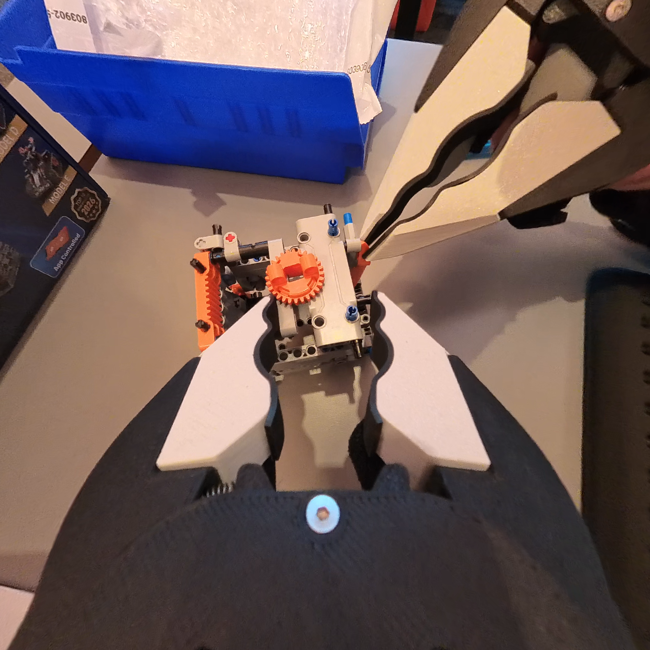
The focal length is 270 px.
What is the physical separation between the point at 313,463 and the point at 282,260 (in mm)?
151

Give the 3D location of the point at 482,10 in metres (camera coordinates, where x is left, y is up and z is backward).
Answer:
(-0.060, 0.119, -0.103)

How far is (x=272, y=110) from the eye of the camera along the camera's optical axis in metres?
0.208

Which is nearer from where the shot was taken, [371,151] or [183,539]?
[183,539]

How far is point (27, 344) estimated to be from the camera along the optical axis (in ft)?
0.780

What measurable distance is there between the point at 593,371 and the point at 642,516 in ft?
0.299

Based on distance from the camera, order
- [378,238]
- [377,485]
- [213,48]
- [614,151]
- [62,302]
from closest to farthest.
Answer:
[377,485], [614,151], [378,238], [213,48], [62,302]

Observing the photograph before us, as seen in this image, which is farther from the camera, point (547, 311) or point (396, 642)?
point (547, 311)

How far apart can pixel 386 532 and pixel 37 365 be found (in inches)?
12.41

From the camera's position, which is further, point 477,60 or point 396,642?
point 477,60

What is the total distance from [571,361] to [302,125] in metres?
0.283

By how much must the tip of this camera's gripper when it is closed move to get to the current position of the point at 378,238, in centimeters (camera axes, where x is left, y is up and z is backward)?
(-2.9, 3.2, 0.0)

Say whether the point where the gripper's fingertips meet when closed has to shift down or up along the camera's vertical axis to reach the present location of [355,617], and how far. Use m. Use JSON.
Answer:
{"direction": "down", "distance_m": 0.057}

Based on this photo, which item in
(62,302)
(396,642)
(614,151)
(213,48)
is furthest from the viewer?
(62,302)

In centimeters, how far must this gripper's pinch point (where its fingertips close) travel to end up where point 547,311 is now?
20.2

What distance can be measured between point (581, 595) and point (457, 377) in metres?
0.048

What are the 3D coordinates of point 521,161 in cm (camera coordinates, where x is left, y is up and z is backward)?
(-7.7, 6.4, -10.7)

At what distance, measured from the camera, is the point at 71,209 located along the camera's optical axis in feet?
0.806

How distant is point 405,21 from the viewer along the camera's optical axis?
111.0 centimetres

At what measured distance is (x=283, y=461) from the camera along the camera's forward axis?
0.203m

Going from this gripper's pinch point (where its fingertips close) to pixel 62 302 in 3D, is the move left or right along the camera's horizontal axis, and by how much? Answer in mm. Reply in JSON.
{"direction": "left", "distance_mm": 240}

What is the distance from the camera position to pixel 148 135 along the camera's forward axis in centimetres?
25.6

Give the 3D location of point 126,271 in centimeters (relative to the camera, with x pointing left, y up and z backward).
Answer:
(18.6, 5.0, -25.6)

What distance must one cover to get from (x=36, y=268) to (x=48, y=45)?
0.198 m

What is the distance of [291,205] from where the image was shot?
0.889 feet

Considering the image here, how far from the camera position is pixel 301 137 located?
227mm

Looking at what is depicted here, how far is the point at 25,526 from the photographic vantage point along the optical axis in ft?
0.644
